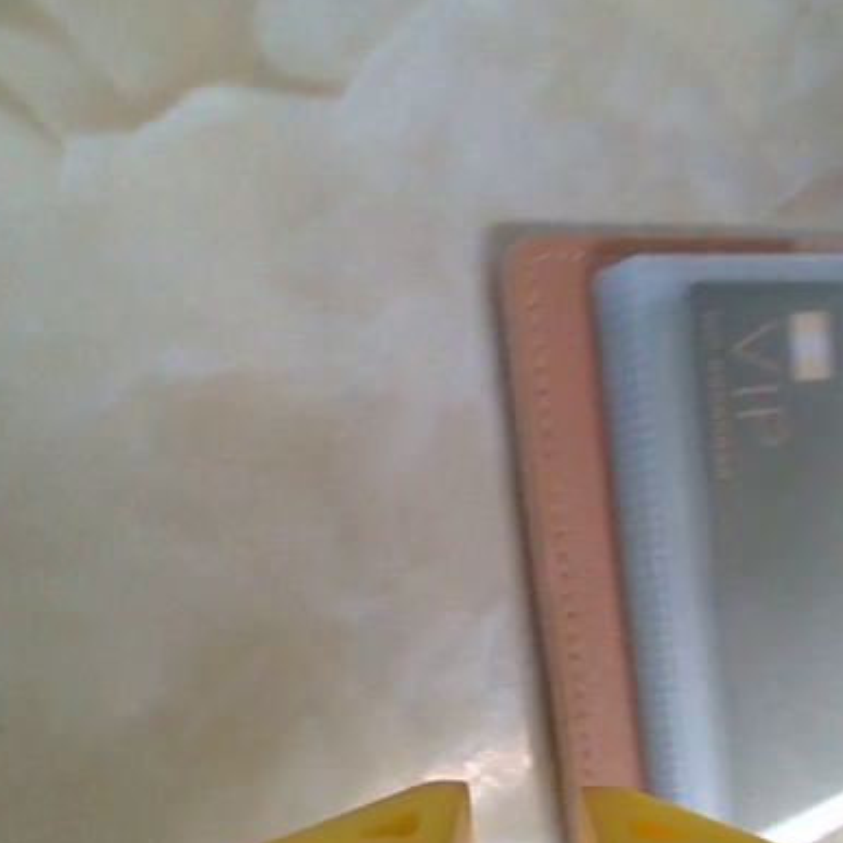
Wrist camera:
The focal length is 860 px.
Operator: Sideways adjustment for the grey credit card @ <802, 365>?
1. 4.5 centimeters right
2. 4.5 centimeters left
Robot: 1.
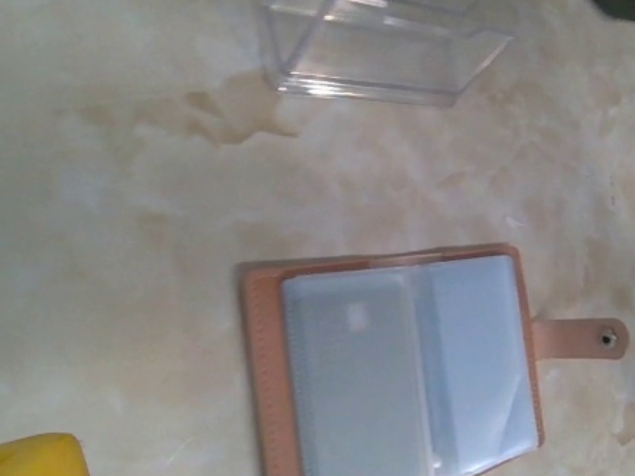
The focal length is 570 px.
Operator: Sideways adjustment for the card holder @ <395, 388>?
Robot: 1.1 centimeters right.
